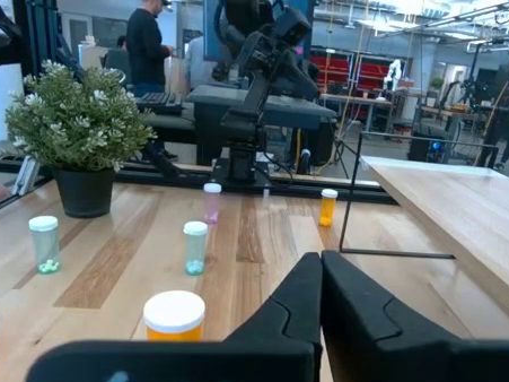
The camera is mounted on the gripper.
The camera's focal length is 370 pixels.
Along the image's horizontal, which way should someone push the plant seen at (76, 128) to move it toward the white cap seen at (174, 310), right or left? right
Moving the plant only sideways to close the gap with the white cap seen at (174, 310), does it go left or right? right
